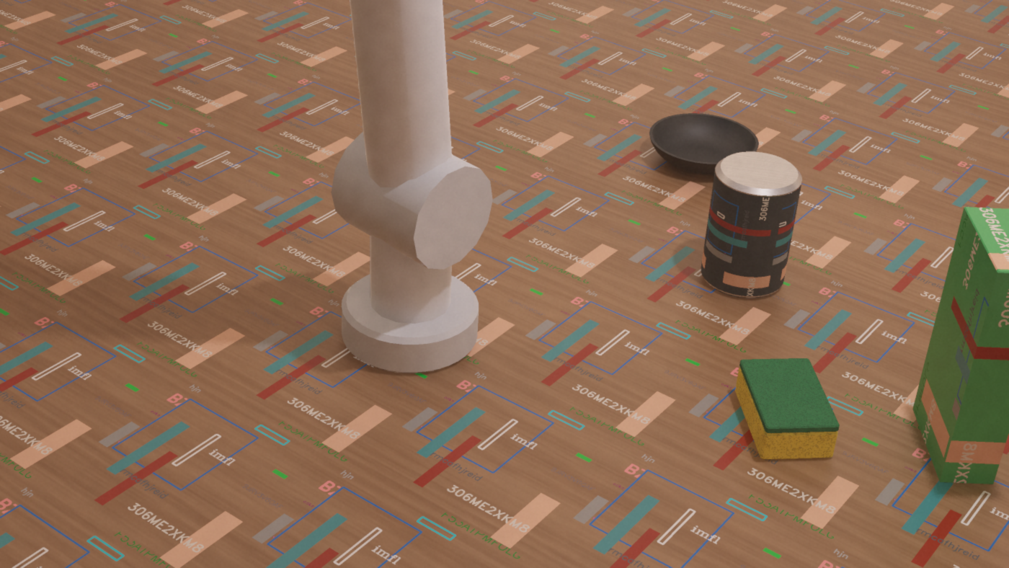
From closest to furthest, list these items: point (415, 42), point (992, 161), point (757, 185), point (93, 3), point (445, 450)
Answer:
point (415, 42), point (445, 450), point (757, 185), point (992, 161), point (93, 3)

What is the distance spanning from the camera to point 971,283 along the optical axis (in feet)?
3.390

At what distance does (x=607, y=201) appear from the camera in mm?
1412

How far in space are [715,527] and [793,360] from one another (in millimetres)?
181

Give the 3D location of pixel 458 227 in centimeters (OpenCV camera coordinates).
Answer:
(-3.5, -4.3, 111.9)

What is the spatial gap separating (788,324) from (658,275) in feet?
0.413

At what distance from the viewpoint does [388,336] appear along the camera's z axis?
1.147 meters

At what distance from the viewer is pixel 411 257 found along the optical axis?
1116mm

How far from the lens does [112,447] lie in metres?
1.071

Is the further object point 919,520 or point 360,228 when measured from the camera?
point 360,228

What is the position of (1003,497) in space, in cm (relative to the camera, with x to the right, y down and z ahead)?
(36.6, 15.7, 107.3)

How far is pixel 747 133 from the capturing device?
149.3 cm

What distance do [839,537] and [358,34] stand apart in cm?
49.0

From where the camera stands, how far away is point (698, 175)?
1464 mm

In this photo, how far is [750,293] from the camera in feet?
4.175

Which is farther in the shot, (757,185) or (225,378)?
(757,185)

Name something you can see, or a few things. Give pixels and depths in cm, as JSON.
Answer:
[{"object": "box", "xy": [969, 355], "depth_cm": 103.0}, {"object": "bowl", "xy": [700, 140], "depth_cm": 151.5}]

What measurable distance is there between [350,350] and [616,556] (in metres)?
0.298
